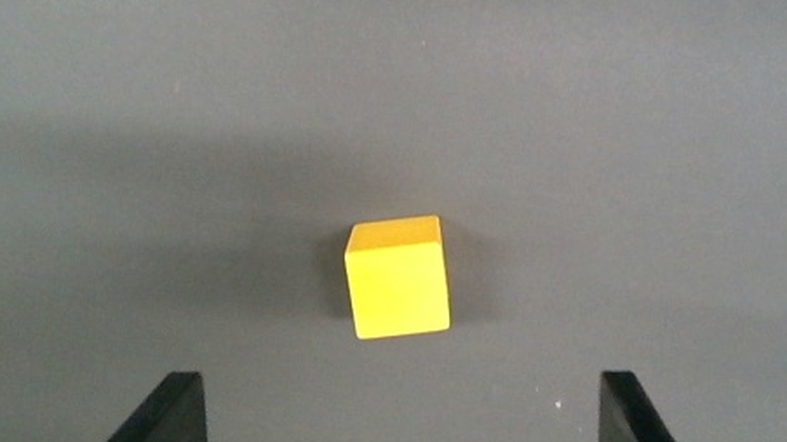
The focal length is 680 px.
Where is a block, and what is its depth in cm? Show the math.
Position in the image: (396, 275)
Endpoints: (390, 220), (404, 334)
Size in pixels = sqrt((404 - 390)^2 + (334 - 220)^2) = 115 px
Physical size ≈ 6.4 cm
Distance from the camera = focal length * physical size / size in pixels = 680 * 6.4 / 115 = 37.8 cm
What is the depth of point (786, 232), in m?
0.40
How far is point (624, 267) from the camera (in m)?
0.41
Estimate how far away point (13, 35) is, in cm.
37.1
